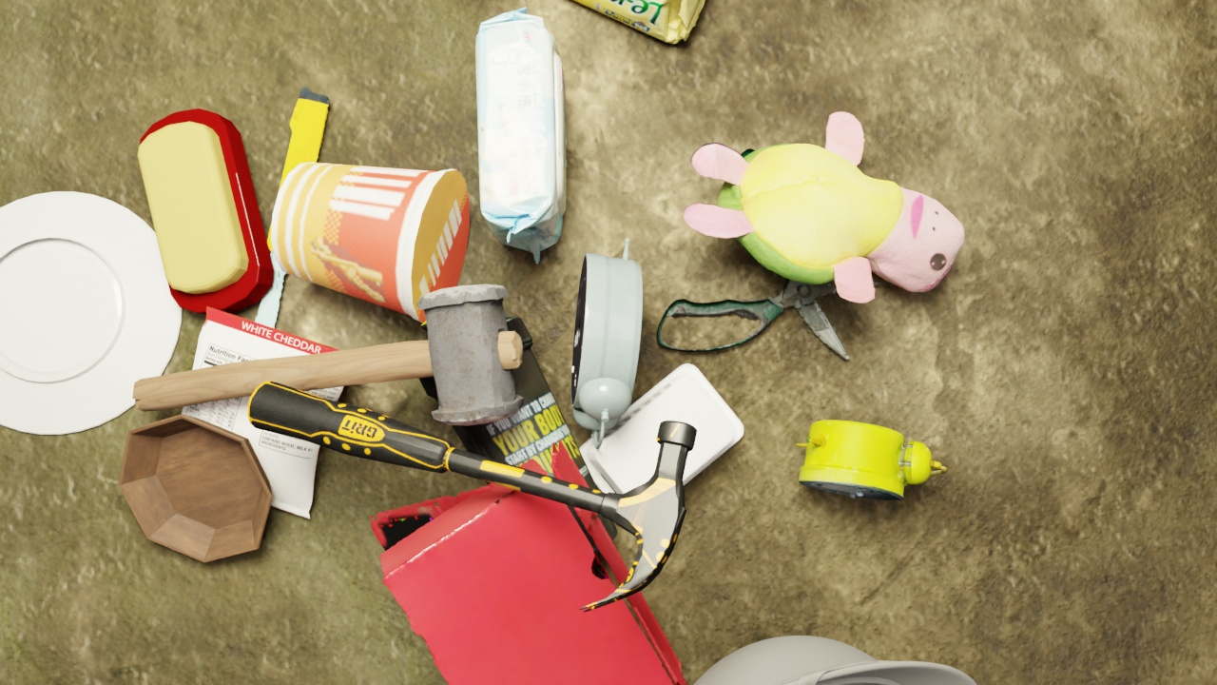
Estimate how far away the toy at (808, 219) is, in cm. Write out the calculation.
Endpoints: (701, 146), (946, 275)
Actual size ~ 22.6 cm
Size in pixels = sqrt((946 - 701)**2 + (275 - 146)**2) = 277 px
Focal length ~ 870 px
Depth = focal length * actual size / size in pixels = 870 * 22.6 / 277 = 71.0 cm
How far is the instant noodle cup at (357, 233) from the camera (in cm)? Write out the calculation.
Endpoints: (269, 242), (468, 242)
Actual size ~ 16.1 cm
Size in pixels = 468 - 269 = 199 px
Depth = focal length * actual size / size in pixels = 870 * 16.1 / 199 = 70.4 cm
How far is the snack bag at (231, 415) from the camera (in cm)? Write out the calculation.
Endpoints: (313, 340), (272, 506)
Actual size ~ 14.0 cm
Size in pixels = sqrt((313 - 272)**2 + (506 - 340)**2) = 171 px
Depth = focal length * actual size / size in pixels = 870 * 14.0 / 171 = 71.2 cm
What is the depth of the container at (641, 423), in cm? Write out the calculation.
Endpoints: (602, 491), (719, 394)
Actual size ~ 12.6 cm
Size in pixels = sqrt((719 - 602)**2 + (491 - 394)**2) = 152 px
Depth = focal length * actual size / size in pixels = 870 * 12.6 / 152 = 72.1 cm
